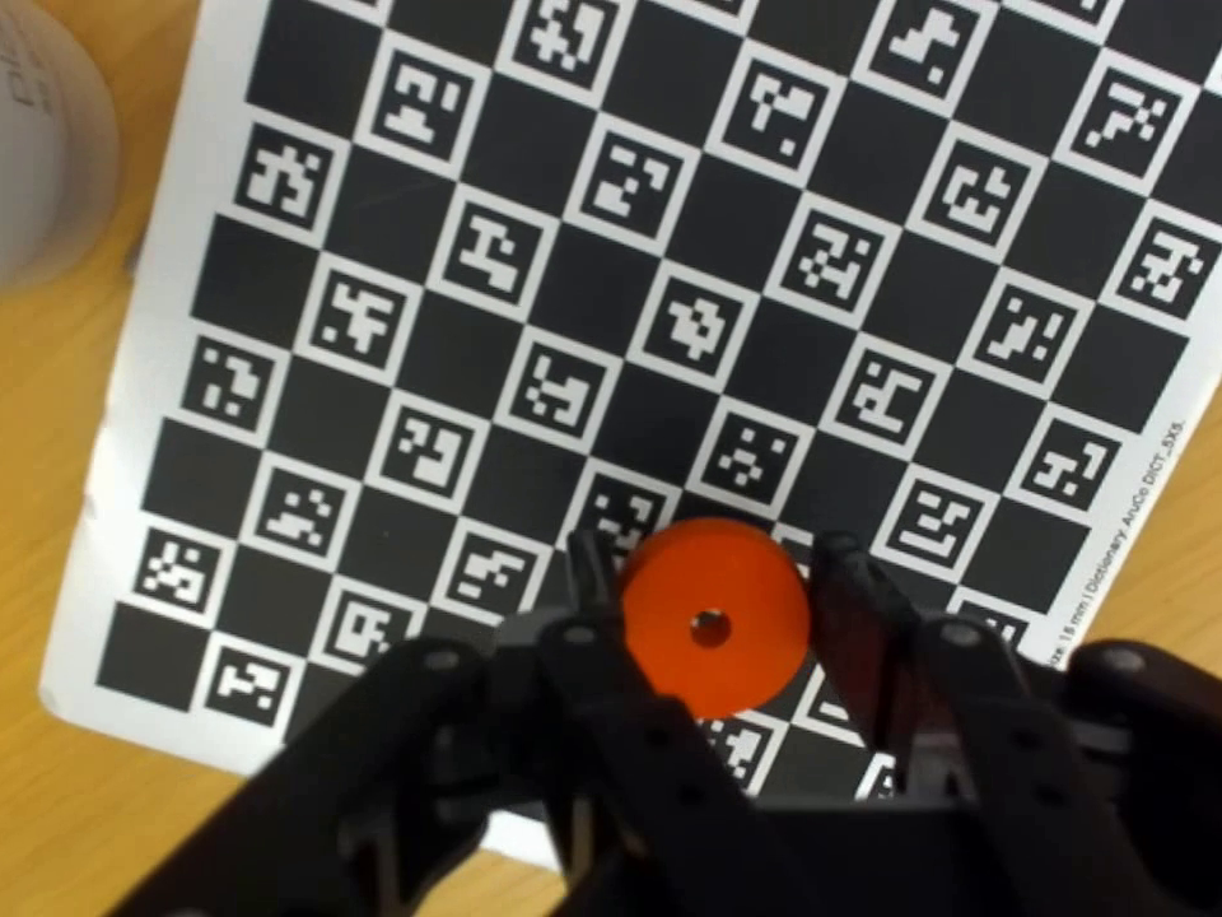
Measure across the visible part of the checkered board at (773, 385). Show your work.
Real size ≈ 21.1 cm
Edges: (111, 385), (1214, 385)
Apparent size = 1214 - 111 = 1103 px
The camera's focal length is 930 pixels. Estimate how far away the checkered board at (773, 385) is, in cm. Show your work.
Distance = focal length × real size / apparent size = 930 × 21.1 / 1103 = 17.8 cm
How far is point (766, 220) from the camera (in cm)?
17.2
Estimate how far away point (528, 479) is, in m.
0.184
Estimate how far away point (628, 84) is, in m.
0.166
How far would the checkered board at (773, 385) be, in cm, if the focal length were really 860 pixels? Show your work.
Distance = focal length × real size / apparent size = 860 × 21.1 / 1103 = 16.5 cm
